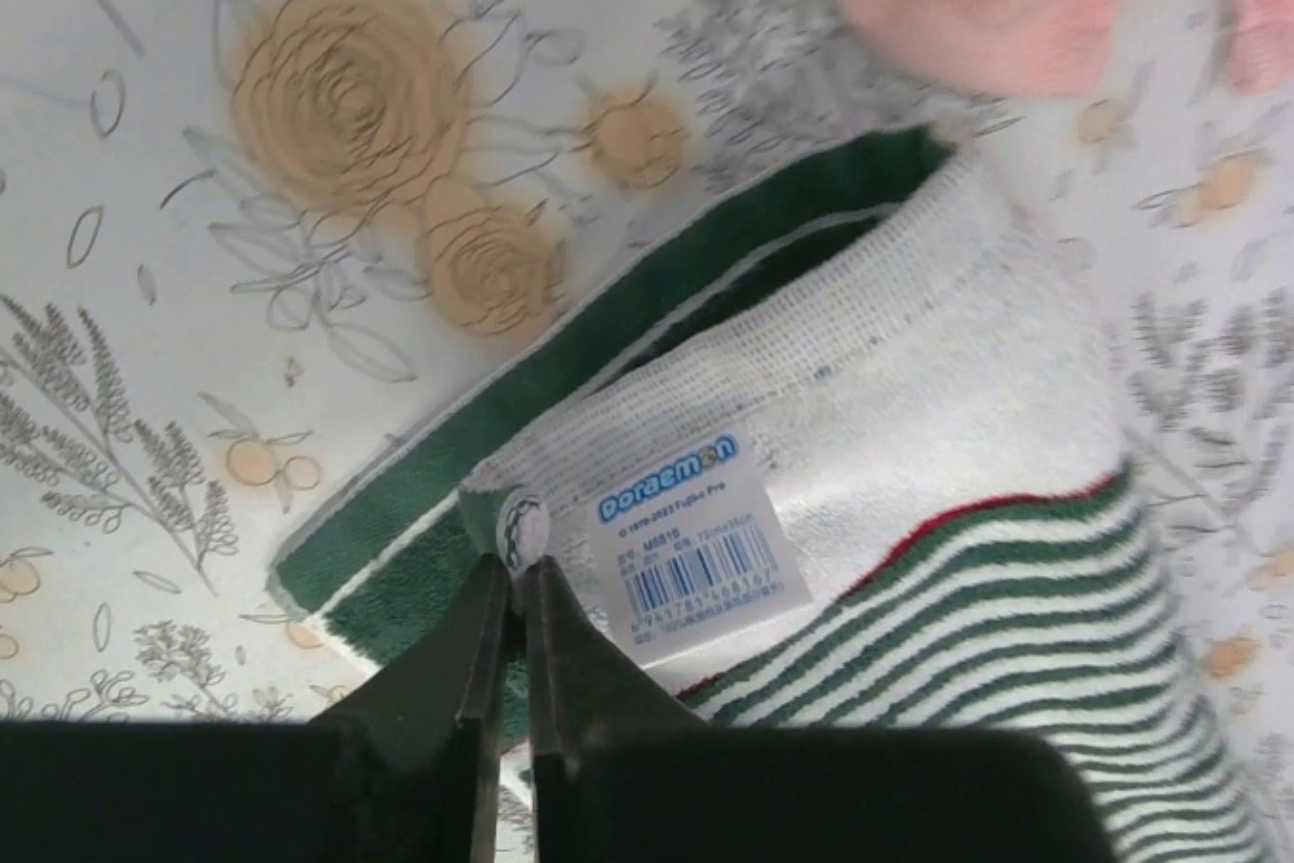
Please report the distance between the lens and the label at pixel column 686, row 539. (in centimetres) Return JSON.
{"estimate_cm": 15.7}
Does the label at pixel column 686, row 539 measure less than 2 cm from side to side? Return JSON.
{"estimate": false}
